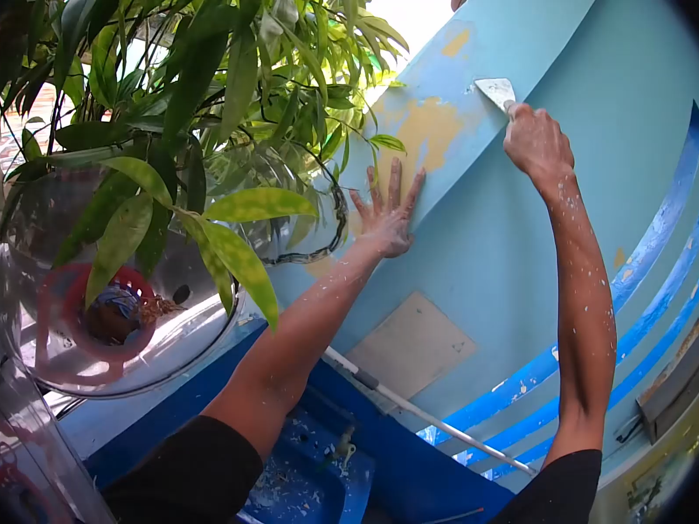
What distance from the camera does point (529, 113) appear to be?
0.754ft

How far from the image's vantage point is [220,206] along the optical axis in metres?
0.109

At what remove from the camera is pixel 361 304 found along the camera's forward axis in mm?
656

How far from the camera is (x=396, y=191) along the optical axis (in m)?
0.460

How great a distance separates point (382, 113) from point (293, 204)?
399 millimetres

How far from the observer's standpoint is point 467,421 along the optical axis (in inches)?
26.97

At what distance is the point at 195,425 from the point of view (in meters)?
0.159

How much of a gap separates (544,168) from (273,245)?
27.5cm

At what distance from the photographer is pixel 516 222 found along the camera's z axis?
480 mm

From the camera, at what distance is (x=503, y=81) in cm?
33.9

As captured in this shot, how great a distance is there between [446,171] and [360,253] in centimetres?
22.4

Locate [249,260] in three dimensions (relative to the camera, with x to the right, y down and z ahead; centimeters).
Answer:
(-4.1, 0.0, 10.6)

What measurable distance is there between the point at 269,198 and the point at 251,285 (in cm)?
4.6

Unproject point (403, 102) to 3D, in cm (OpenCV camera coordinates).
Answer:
(10.0, -28.8, 42.0)

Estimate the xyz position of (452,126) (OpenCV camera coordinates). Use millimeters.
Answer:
(185, -237, 407)

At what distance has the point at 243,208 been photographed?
11.5cm
